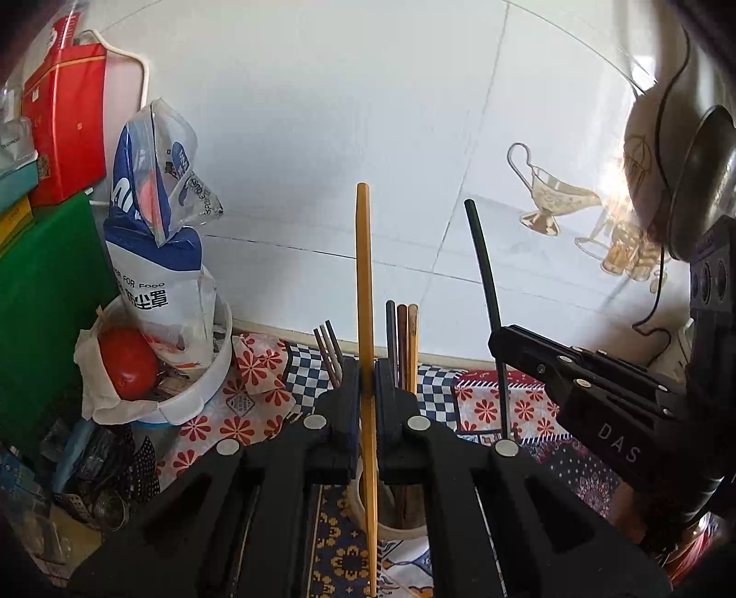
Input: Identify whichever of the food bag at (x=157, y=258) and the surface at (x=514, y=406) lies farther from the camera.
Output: the surface at (x=514, y=406)
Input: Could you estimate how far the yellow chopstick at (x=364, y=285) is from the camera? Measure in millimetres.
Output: about 131 millimetres
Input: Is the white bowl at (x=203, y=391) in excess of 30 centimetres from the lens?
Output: no
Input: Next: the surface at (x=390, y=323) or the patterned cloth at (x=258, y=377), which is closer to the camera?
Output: the surface at (x=390, y=323)
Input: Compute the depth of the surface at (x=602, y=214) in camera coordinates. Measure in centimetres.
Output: about 22.6 centimetres
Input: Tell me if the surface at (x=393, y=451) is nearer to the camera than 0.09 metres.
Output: yes
